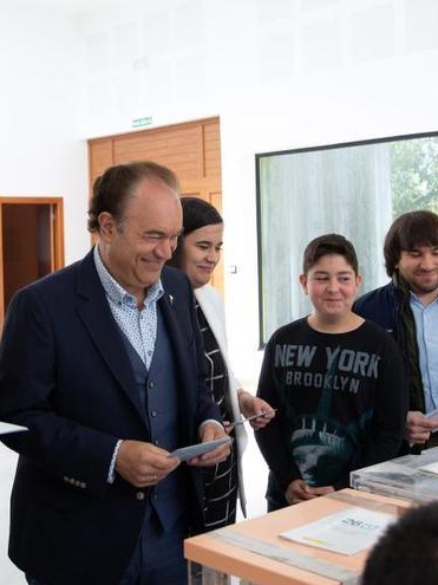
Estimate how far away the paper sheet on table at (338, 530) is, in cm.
148.7
